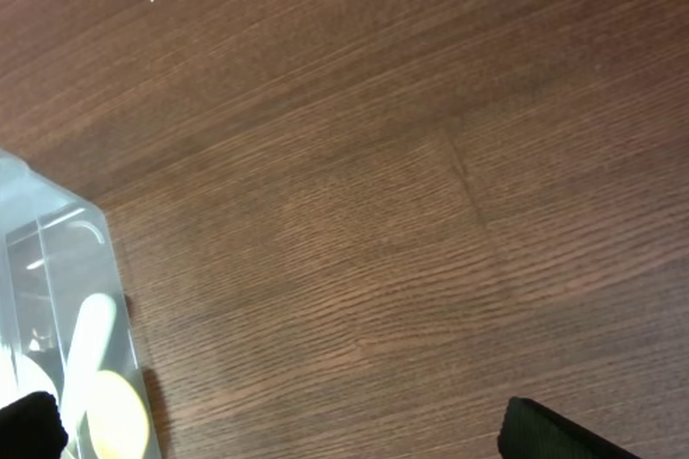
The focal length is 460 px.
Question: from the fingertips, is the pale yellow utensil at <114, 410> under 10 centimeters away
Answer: No

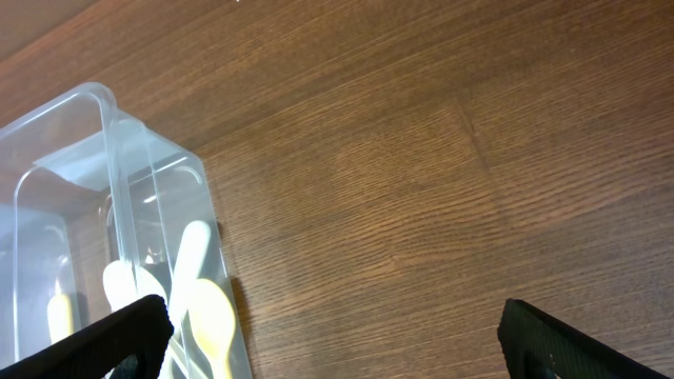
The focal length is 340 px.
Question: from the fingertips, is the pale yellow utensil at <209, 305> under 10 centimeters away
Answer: No

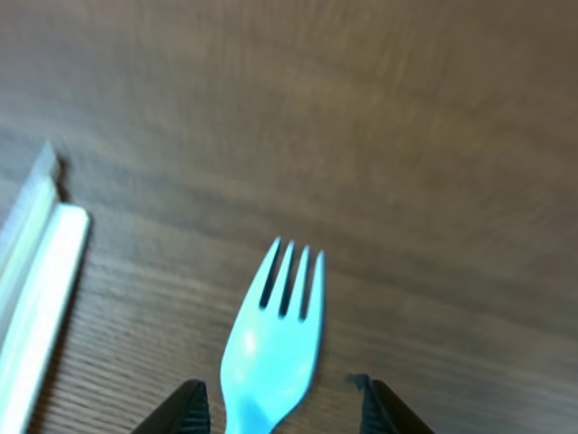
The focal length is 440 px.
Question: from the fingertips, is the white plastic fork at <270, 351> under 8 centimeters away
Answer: Yes

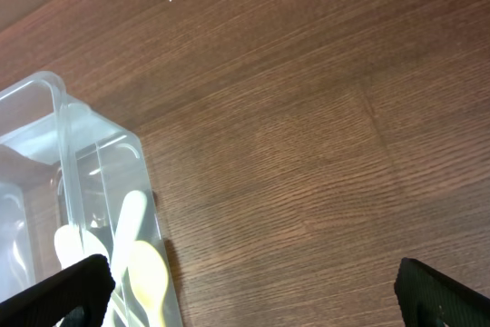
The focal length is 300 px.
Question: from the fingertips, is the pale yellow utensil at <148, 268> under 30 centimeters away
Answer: Yes

